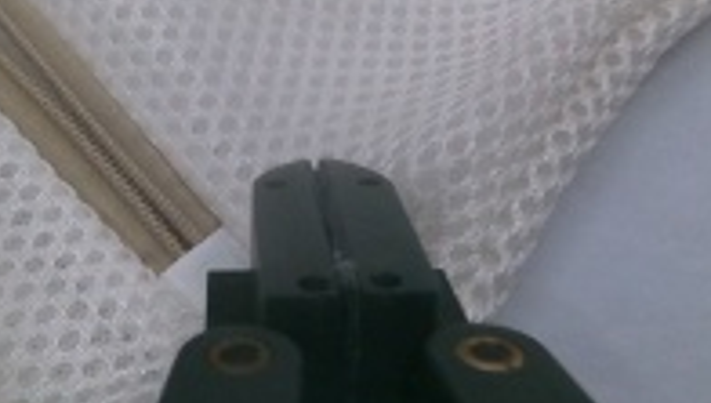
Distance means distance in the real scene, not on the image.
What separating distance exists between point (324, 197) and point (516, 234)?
0.03 m

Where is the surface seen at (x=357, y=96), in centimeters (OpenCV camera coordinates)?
(0.0, -1.6, 12.4)

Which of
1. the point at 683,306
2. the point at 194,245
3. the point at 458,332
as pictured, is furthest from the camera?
the point at 683,306

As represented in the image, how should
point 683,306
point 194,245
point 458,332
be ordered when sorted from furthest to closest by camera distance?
point 683,306 → point 194,245 → point 458,332

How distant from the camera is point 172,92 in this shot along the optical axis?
0.12 metres

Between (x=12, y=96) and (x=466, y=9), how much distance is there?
77 mm

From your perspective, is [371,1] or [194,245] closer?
[194,245]

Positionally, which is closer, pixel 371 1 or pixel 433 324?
pixel 433 324

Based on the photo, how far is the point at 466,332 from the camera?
0.07 metres

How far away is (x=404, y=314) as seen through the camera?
7.8 cm

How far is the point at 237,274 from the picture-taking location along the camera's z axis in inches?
3.34

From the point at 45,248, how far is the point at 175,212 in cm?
1.8

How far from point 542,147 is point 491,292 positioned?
0.078ft

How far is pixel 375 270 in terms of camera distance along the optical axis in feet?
0.27

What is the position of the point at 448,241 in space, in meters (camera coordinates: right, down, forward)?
(0.011, 0.005, 0.104)

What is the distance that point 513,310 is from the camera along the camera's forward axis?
0.369ft

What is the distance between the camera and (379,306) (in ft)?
0.26

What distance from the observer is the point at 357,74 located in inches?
5.02

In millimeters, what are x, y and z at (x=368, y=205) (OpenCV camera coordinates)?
(1, 0, 93)

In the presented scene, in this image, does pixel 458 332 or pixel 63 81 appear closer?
pixel 458 332

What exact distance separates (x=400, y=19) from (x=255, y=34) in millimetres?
26

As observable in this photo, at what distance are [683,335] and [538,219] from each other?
42 millimetres

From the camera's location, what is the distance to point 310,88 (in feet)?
0.40
